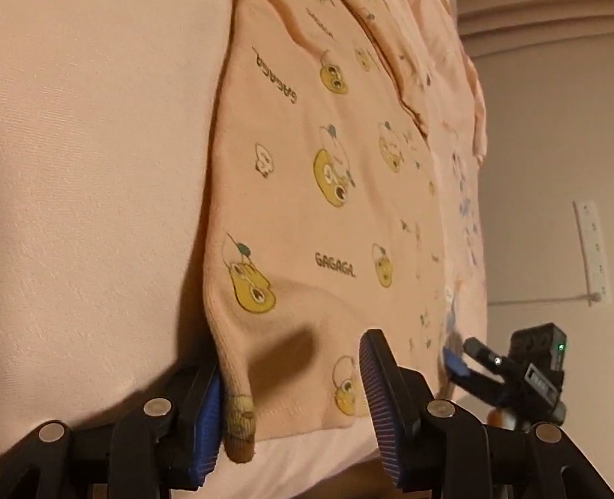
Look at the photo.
**Estimate the real-world distance between the spot at pixel (x=336, y=117) and the sheet at (x=35, y=103).**
0.164 meters

**How far does the spot at pixel (x=172, y=416) lie from the point of view of this shot?**
0.073 meters

**Find the distance between the sheet at (x=35, y=103) and the camera.**
0.064 meters

**Calculate the distance from the spot at pixel (x=18, y=118) to the spot at pixel (x=382, y=188).**
0.222 meters

